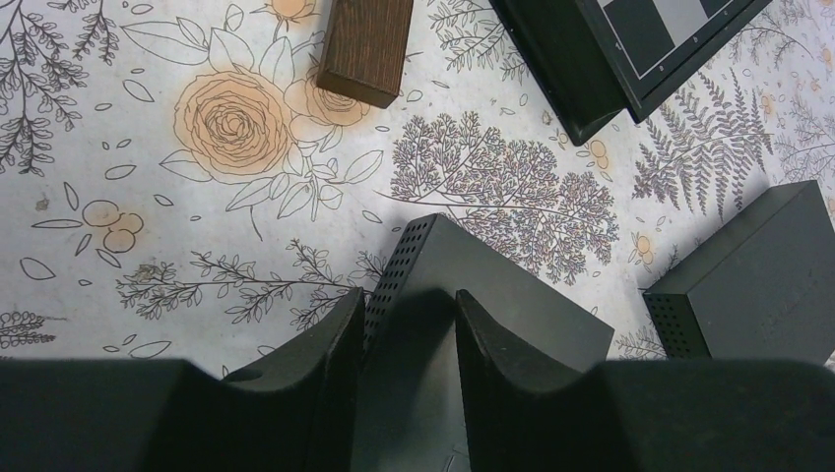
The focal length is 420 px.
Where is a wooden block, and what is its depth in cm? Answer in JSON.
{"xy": [363, 56], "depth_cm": 15.7}
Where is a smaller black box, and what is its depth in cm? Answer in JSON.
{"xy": [740, 304], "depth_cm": 22.6}
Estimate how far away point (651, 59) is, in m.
0.194
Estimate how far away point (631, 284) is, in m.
0.227
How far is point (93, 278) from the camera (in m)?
0.128
